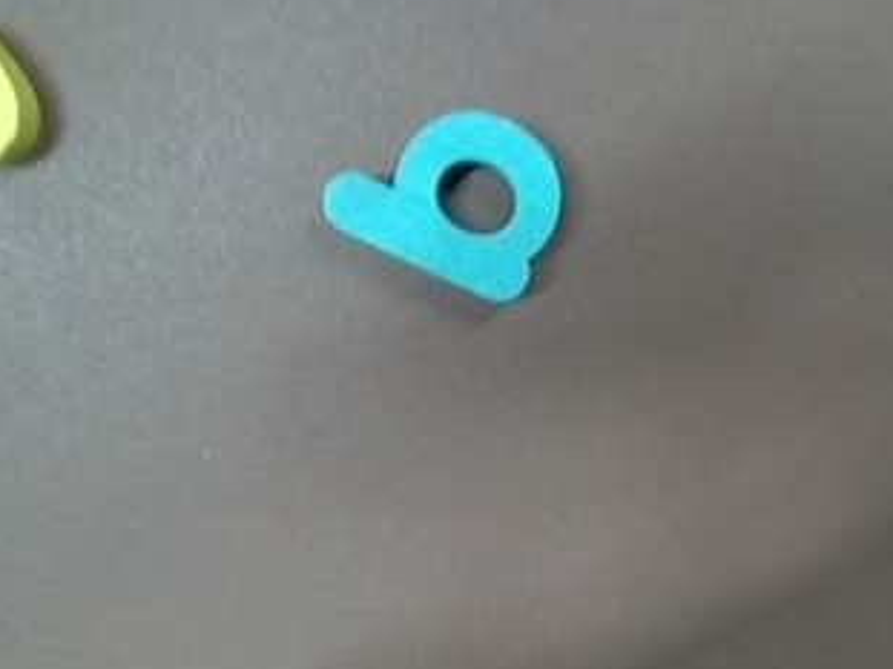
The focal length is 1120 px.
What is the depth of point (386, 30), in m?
0.16
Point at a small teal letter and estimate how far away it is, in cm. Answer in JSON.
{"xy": [400, 216], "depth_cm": 16.1}
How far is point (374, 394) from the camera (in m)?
0.17
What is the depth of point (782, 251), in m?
0.17
